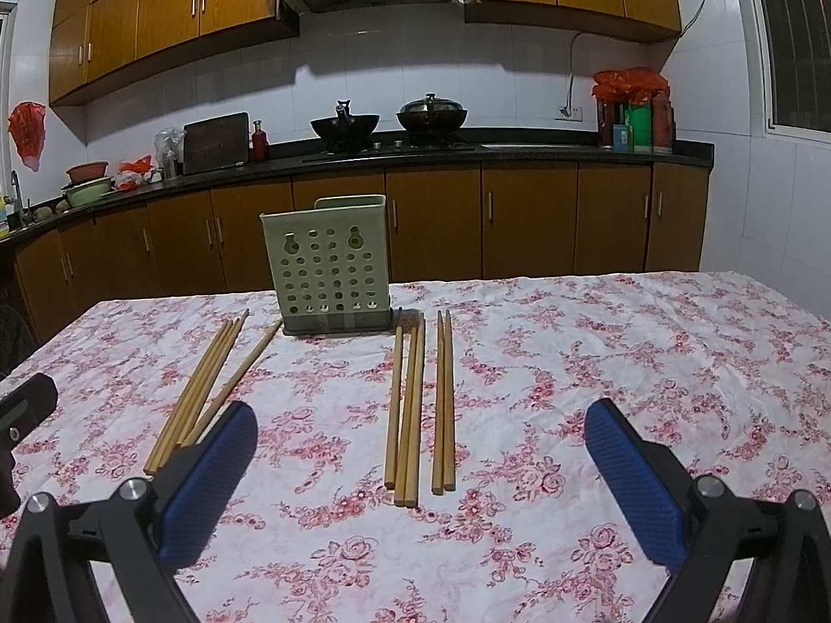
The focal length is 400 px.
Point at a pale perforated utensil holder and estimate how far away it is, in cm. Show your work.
Position in the image: (326, 254)
Edge pixels: (271, 268), (386, 262)
Size in pixels = √((386 - 271)² + (268 - 262)²) = 115 px
Real size ≈ 12.6 cm
Depth = focal length · real size / size in pixels = 400 · 12.6 / 115 = 43.8 cm
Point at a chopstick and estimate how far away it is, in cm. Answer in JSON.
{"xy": [398, 341], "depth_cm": 40.8}
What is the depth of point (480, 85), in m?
1.86
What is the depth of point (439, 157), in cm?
147.0
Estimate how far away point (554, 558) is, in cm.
17.8
